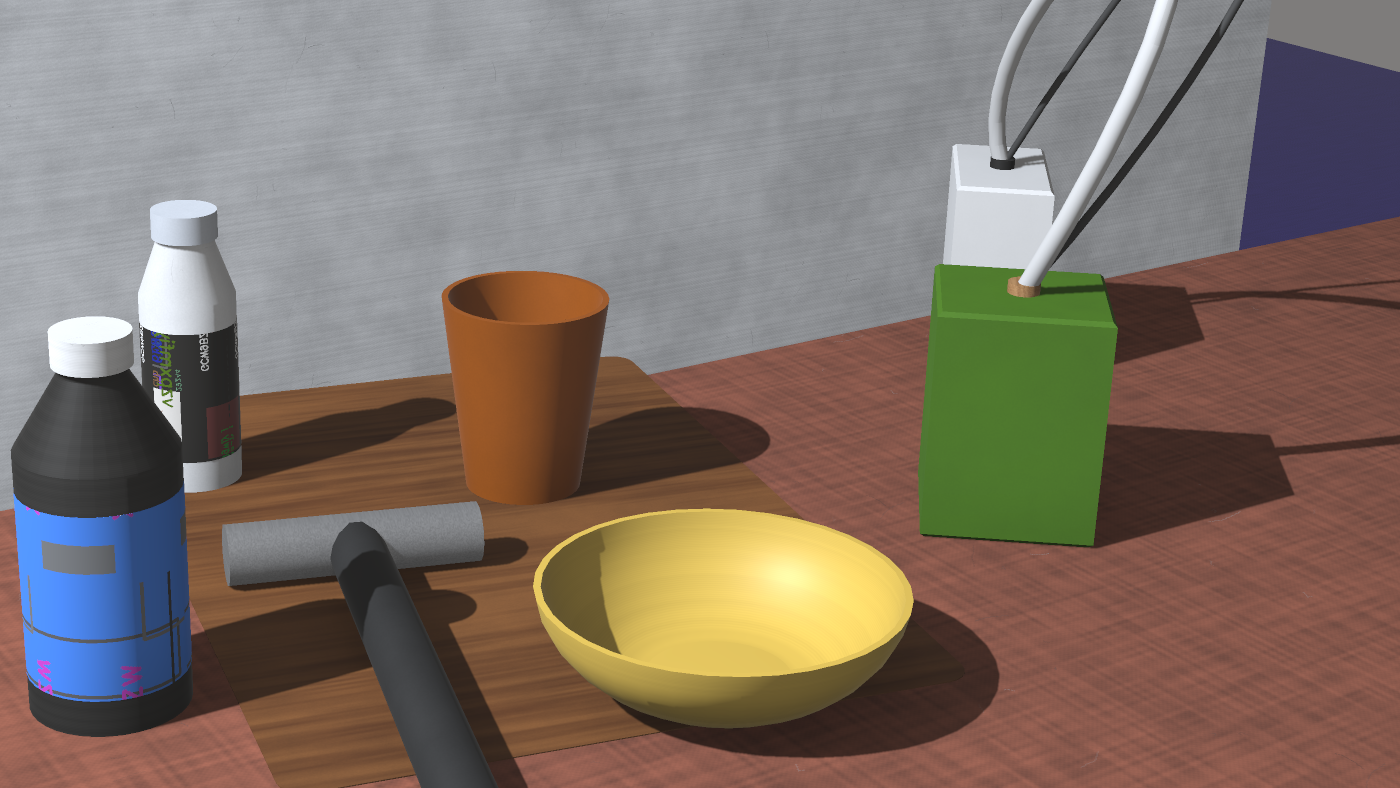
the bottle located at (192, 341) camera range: 1046 millimeters
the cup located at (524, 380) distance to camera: 1043 millimeters
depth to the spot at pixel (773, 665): 927 millimeters
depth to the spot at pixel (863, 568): 942 millimeters
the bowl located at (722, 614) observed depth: 959 millimeters
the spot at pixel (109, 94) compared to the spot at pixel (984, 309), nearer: the spot at pixel (984, 309)
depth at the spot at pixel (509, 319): 1103 millimeters
